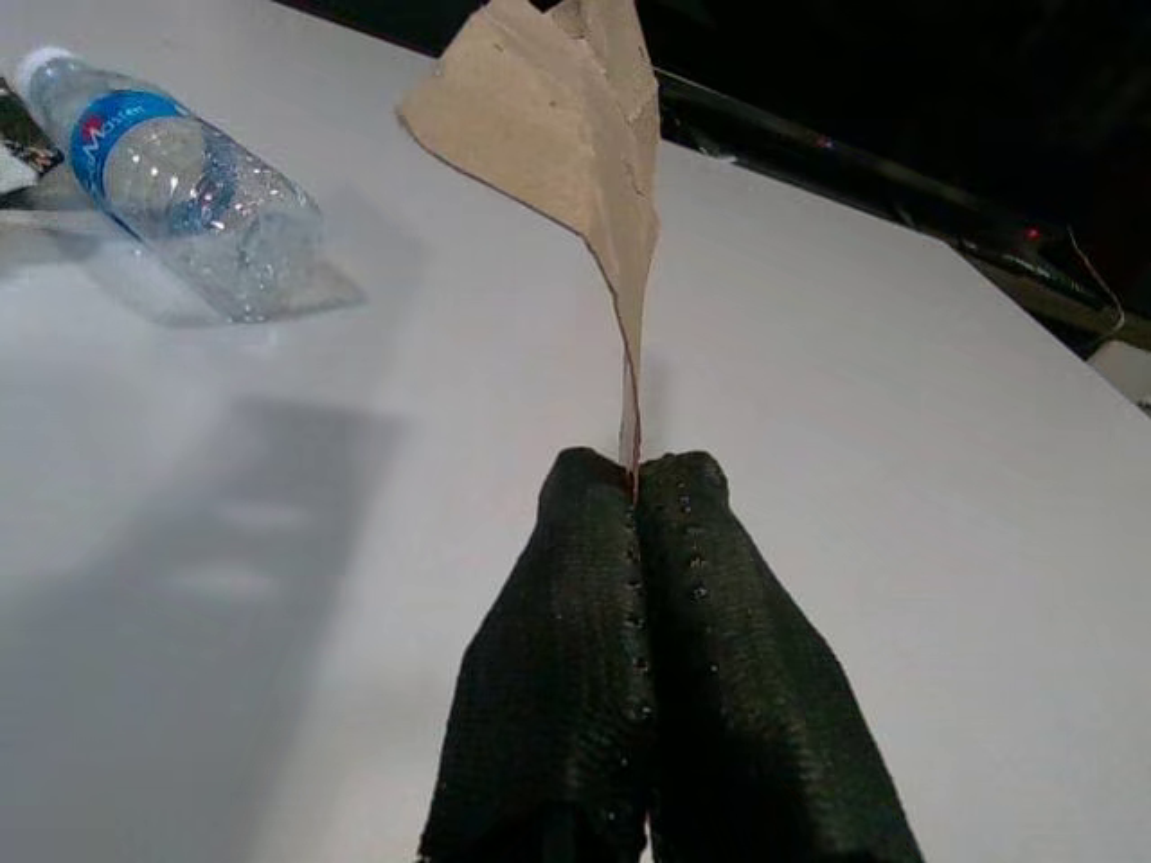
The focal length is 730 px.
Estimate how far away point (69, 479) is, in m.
0.190
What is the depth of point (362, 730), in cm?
16.4
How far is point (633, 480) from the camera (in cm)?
9.0
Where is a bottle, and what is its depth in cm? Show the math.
Position in the image: (173, 173)
Endpoints: (121, 223), (208, 125)
Span in the image = √((208 − 121)² + (223 − 125)²) = 131 px
True span ≈ 4.8 cm
Depth = focal length × true span / span in the image = 730 × 4.8 / 131 = 26.7 cm
